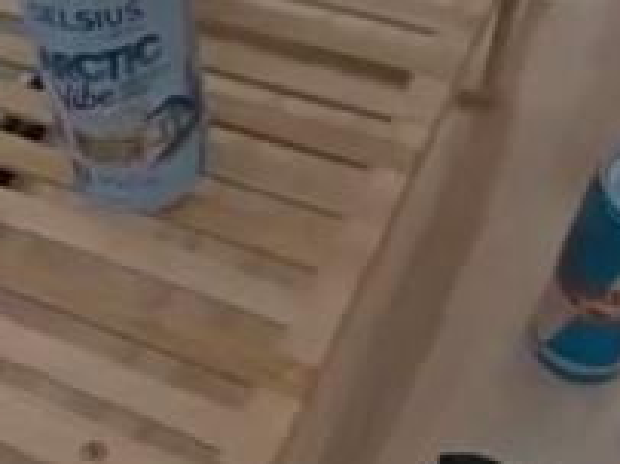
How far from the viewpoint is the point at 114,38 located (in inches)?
12.52

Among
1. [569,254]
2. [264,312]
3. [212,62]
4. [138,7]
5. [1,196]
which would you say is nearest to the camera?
[138,7]

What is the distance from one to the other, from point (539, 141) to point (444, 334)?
0.153 m

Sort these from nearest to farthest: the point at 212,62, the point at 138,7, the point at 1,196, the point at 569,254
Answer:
the point at 138,7 < the point at 1,196 < the point at 212,62 < the point at 569,254

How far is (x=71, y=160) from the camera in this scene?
0.375 m

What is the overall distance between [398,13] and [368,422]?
0.205 metres

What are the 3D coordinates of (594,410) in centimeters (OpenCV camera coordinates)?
(14.1, 9.2, 53.6)

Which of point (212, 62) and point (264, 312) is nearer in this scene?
point (264, 312)

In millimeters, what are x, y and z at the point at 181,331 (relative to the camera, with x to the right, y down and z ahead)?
(-47, 36, 355)

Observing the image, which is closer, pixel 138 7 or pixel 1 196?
pixel 138 7

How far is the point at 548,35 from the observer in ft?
2.313

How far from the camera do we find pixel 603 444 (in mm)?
525

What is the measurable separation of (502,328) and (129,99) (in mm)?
295

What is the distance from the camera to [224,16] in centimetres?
45.6

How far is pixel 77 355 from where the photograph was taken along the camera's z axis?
0.348 m

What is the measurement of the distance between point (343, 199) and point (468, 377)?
0.188 metres

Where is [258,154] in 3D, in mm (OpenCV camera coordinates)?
(-23, -31, 413)

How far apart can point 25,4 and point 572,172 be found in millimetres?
403

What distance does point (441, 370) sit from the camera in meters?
0.547

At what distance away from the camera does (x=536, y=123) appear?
657 mm

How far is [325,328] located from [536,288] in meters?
0.250

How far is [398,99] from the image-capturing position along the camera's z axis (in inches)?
16.87
